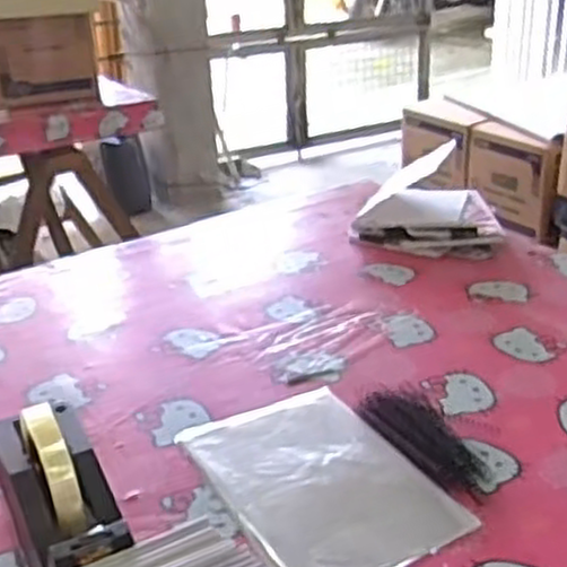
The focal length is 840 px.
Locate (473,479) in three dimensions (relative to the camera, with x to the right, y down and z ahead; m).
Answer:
(0.173, 0.178, 0.750)

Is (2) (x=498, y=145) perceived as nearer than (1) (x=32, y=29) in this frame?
No

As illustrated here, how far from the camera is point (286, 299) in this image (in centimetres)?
112.7

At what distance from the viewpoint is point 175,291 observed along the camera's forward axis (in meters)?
1.142

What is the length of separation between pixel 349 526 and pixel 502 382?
0.287 meters

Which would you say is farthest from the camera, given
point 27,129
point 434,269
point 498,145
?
point 498,145

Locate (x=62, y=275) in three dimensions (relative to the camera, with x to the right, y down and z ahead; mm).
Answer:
(-323, -12, 1238)

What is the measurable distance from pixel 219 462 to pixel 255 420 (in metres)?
0.075

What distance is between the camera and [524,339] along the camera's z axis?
3.263 feet

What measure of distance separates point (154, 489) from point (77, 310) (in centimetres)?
40.8

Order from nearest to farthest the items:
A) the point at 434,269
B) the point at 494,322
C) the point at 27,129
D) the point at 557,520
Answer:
the point at 557,520, the point at 494,322, the point at 434,269, the point at 27,129

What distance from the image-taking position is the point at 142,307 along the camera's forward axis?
43.43 inches

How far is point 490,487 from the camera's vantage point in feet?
2.455

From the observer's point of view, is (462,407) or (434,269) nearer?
(462,407)

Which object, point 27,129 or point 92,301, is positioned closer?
point 92,301

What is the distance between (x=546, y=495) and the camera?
74.0 centimetres

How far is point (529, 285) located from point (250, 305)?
37.9 centimetres

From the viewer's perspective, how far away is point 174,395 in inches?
36.02

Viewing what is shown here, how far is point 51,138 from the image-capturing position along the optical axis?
6.657ft

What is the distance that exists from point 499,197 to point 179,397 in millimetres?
1737

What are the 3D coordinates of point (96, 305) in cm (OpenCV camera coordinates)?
(-24.6, 3.0, 111.2)

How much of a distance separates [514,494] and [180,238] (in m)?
0.797

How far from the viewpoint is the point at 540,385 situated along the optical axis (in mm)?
900
